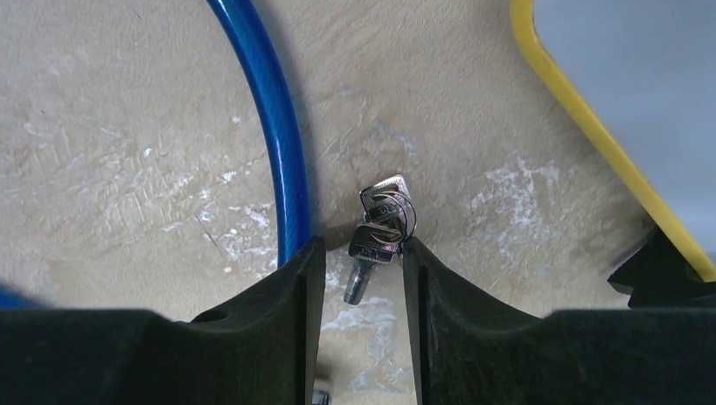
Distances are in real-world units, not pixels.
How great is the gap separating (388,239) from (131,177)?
3.96 inches

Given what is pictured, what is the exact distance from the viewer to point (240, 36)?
119 mm

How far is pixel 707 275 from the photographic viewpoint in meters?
0.123

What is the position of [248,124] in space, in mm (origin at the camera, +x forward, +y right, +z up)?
(137, -39, 28)

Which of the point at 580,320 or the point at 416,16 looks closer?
the point at 580,320

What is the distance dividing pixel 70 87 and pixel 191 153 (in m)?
0.045

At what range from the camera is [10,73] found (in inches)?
5.20

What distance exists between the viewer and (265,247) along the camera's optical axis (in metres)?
0.155

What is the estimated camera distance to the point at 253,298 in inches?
3.41

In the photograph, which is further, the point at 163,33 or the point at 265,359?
the point at 163,33

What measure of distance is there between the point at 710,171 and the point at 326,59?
0.121 m

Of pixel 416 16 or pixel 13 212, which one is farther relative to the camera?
pixel 13 212

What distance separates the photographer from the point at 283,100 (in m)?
0.127

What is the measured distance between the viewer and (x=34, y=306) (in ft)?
0.540

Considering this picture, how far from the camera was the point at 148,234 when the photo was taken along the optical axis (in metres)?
0.153

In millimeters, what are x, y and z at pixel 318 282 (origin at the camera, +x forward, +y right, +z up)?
(124, -13, -26)

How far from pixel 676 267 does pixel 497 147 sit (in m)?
0.076
